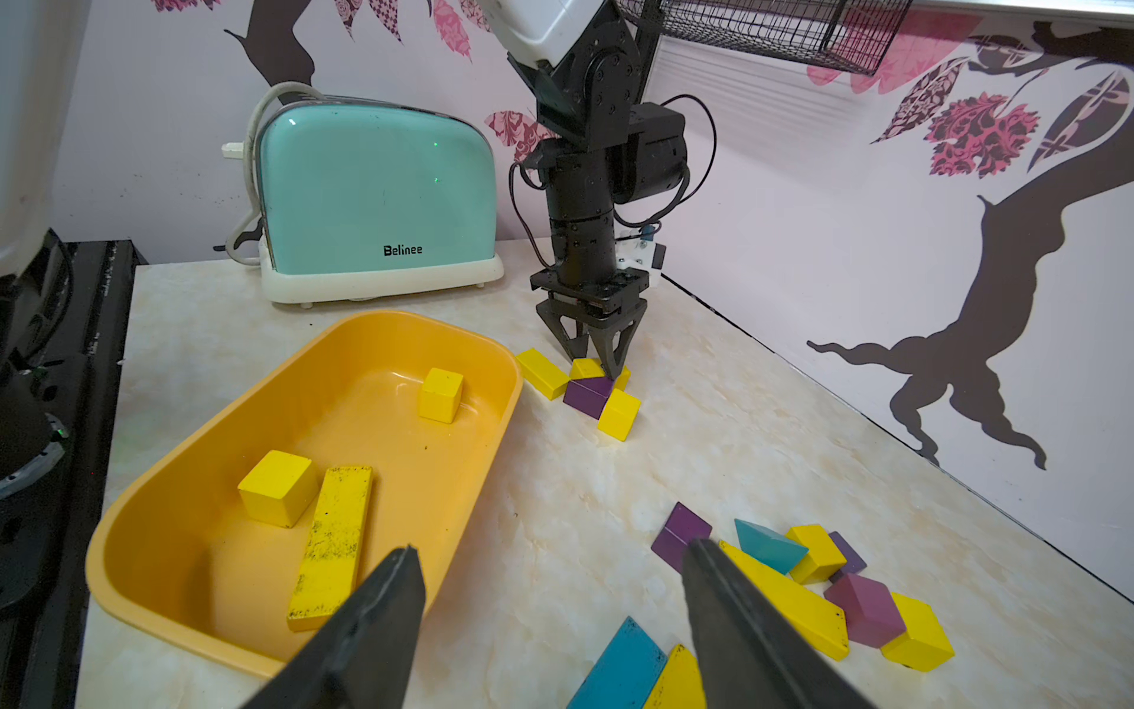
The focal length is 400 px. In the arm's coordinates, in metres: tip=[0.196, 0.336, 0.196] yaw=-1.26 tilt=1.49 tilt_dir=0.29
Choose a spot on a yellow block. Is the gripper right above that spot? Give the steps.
Yellow block: pixel (586, 368)
Going straight down, the gripper lands: below the image
Offset right in the image ≈ 0.061 m
Offset up in the image ≈ 0.289 m
Image right, in the arm's axes = (cos(yaw), sin(yaw)) = (cos(-1.26), sin(-1.26)) = (0.306, -0.952)
Image up, in the arm's axes = (-sin(yaw), cos(yaw)) = (0.952, 0.306)
Move = offset right * image right + offset up * image up = 0.061 * (0.306, -0.952) + 0.289 * (0.952, 0.306) = (0.294, 0.030) m
Target = tip + move = (0.196, 0.336) + (0.294, 0.030) = (0.490, 0.366) m
Distance to move = sqrt(0.294^2 + 0.030^2) = 0.296 m
Lined up (within 0.02 m)? 0.296 >= 0.02, so no
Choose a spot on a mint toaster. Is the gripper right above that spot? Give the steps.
Mint toaster: pixel (374, 191)
Going straight down, the gripper lands: below the image
Offset right in the image ≈ -0.185 m
Offset up in the image ≈ 0.372 m
Image right, in the arm's axes = (cos(yaw), sin(yaw)) = (cos(-1.26), sin(-1.26)) = (0.306, -0.952)
Image up, in the arm's axes = (-sin(yaw), cos(yaw)) = (0.952, 0.306)
Move = offset right * image right + offset up * image up = -0.185 * (0.306, -0.952) + 0.372 * (0.952, 0.306) = (0.298, 0.290) m
Target = tip + move = (0.196, 0.336) + (0.298, 0.290) = (0.494, 0.626) m
Distance to move = sqrt(0.298^2 + 0.290^2) = 0.416 m
Lined up (within 0.02 m)? 0.416 >= 0.02, so no
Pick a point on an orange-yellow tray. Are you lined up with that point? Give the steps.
Orange-yellow tray: pixel (430, 479)
Going straight down, the gripper lands: below the image
Offset right in the image ≈ -0.063 m
Offset up in the image ≈ 0.155 m
Image right, in the arm's axes = (cos(yaw), sin(yaw)) = (cos(-1.26), sin(-1.26)) = (0.306, -0.952)
Image up, in the arm's axes = (-sin(yaw), cos(yaw)) = (0.952, 0.306)
Move = offset right * image right + offset up * image up = -0.063 * (0.306, -0.952) + 0.155 * (0.952, 0.306) = (0.128, 0.107) m
Target = tip + move = (0.196, 0.336) + (0.128, 0.107) = (0.324, 0.443) m
Distance to move = sqrt(0.128^2 + 0.107^2) = 0.167 m
Lined up (within 0.02 m)? 0.167 >= 0.02, so no
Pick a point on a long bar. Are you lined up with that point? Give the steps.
Long bar: pixel (785, 595)
Going straight down, the gripper lands: below the image
Offset right in the image ≈ 0.204 m
Offset up in the image ≈ 0.102 m
Image right, in the arm's axes = (cos(yaw), sin(yaw)) = (cos(-1.26), sin(-1.26)) = (0.306, -0.952)
Image up, in the arm's axes = (-sin(yaw), cos(yaw)) = (0.952, 0.306)
Move = offset right * image right + offset up * image up = 0.204 * (0.306, -0.952) + 0.102 * (0.952, 0.306) = (0.160, -0.163) m
Target = tip + move = (0.196, 0.336) + (0.160, -0.163) = (0.356, 0.173) m
Distance to move = sqrt(0.160^2 + (-0.163)^2) = 0.228 m
Lined up (within 0.02 m)? 0.228 >= 0.02, so no
